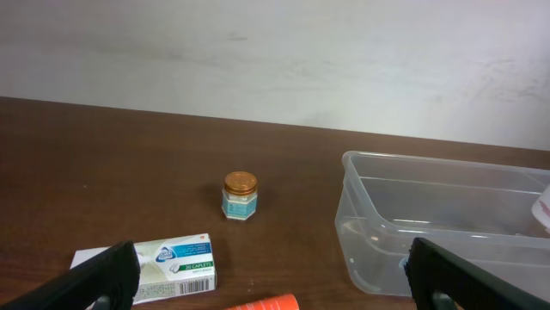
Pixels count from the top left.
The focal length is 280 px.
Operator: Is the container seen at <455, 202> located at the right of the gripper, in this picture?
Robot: yes
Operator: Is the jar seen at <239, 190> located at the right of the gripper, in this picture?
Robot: no
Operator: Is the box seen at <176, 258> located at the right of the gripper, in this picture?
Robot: no
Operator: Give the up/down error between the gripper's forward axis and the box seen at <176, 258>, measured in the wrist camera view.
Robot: down: 12.9 centimetres
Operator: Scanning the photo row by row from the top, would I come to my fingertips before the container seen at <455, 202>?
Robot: no
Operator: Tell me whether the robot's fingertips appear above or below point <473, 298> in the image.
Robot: above
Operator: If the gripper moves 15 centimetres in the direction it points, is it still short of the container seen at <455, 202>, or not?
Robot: yes
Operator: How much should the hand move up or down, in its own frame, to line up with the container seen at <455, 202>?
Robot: down: 14.7 centimetres
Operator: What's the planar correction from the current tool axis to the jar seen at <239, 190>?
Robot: left: 4.3 centimetres, down: 11.1 centimetres
